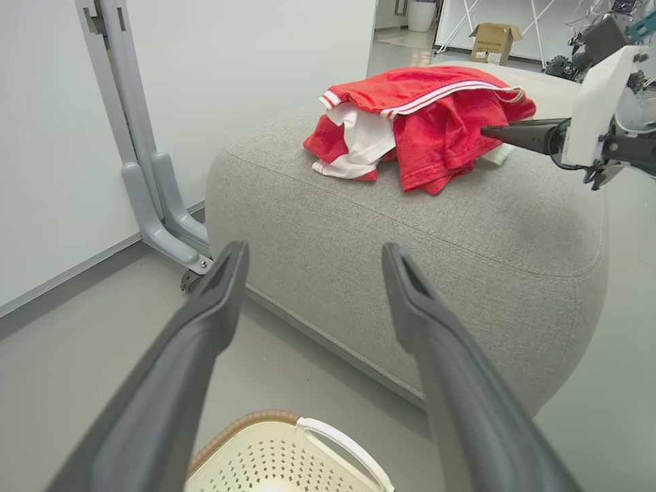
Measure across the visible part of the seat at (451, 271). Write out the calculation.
Actual size ~ 52.2 cm
Endpoints: (206, 215), (601, 306)
Size in pixels = sqrt((601 - 206)**2 + (306 - 215)**2) = 405 px
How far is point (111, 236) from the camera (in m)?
0.680
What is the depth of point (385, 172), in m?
0.411
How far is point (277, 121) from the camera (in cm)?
55.2
